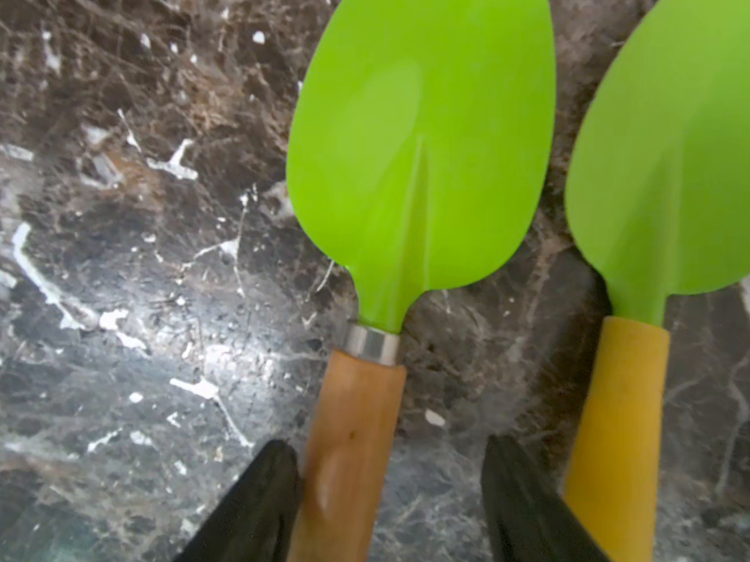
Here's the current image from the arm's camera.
camera to the green shovel at (421, 124) distance pls
Use inches. Number only.
=> 4.1
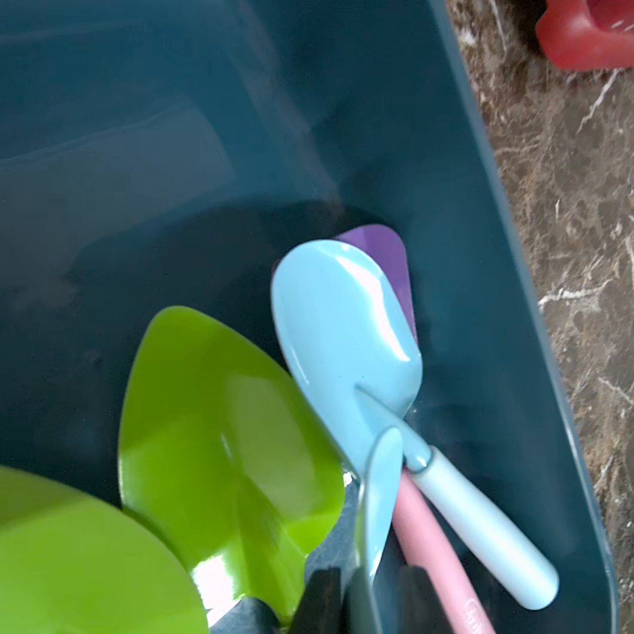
camera to the purple blade at (382, 249) distance pls
Use inches. Number only.
=> 6.5
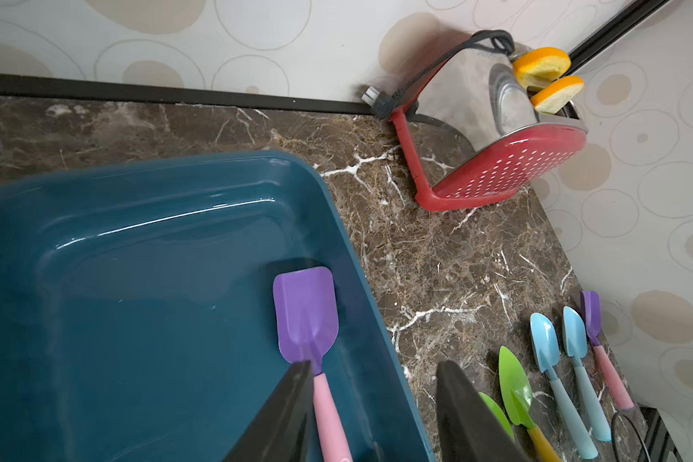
camera to the box at (106, 248) distance pls
Use inches. Number only.
=> 9.4
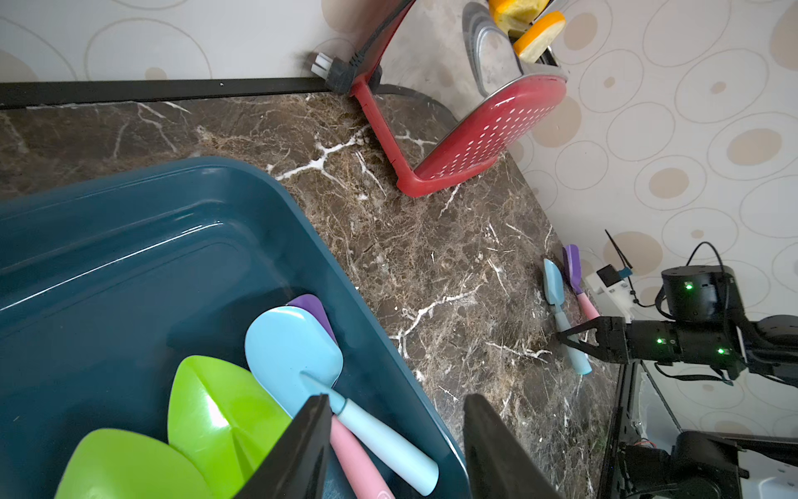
camera to the purple blade at (310, 305) distance pls
Use inches. Number only.
=> 10.0
